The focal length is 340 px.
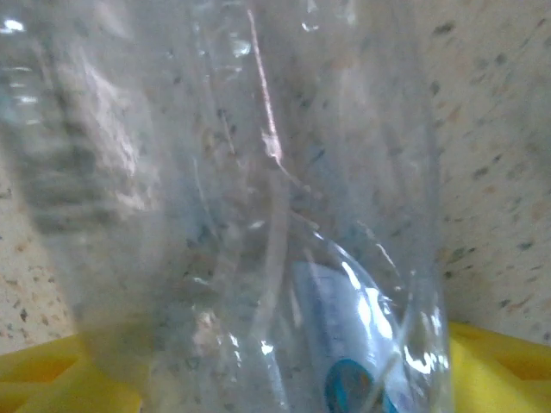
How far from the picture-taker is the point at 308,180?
82 millimetres

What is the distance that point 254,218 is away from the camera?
0.084 meters

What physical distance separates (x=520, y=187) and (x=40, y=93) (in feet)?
0.384

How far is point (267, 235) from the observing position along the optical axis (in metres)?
0.085

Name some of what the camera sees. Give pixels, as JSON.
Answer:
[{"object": "clear bottle", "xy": [258, 215]}]

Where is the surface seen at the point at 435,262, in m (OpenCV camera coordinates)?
(0.042, 0.015, 0.088)

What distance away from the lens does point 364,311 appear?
0.291 feet

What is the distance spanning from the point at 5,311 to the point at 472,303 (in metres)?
0.126

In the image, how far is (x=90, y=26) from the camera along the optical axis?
74mm

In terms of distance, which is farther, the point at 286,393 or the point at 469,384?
the point at 286,393

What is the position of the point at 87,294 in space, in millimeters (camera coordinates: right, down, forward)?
(-50, 23, 89)

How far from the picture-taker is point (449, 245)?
0.284ft

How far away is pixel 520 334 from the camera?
0.093 metres

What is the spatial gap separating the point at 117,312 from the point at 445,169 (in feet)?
0.303

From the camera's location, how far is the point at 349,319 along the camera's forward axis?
8.9 cm

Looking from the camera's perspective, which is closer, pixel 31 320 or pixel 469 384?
pixel 469 384

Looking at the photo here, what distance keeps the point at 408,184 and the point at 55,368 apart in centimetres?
9.0
